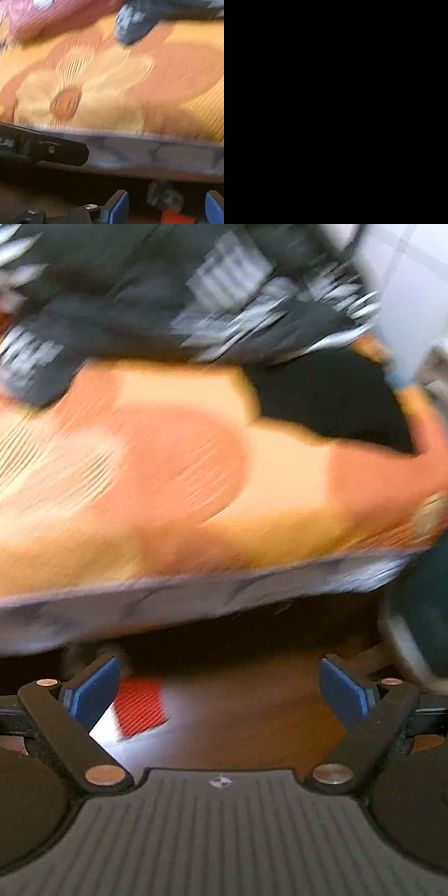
Which lies at a shorter distance from the camera: point (159, 115) or point (102, 123)? Tell me briefly.

Point (159, 115), I think.

Taking depth into account, what's the distance between point (38, 109) and point (14, 49)? Answer in a sentence.

They're about 0.444 m apart.

Does the gap between the lens and the orange flowered cover at (190, 90) exceed 0.2 m? (yes/no)

Yes

What is the direct line distance between the orange flowered cover at (190, 90) and point (25, 190)? Tell me briefly.

approx 0.809 m

